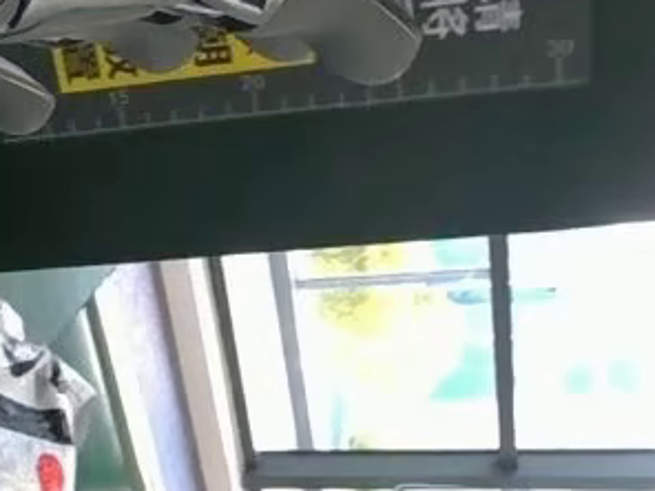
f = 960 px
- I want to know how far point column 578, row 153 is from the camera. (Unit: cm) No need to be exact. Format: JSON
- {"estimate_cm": 30}
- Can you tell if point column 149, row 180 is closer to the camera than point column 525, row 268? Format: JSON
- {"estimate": true}
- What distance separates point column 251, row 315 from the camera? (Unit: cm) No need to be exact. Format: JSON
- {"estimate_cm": 307}
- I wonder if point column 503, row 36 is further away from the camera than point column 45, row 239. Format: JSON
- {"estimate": false}
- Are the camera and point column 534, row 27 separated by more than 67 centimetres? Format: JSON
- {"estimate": false}
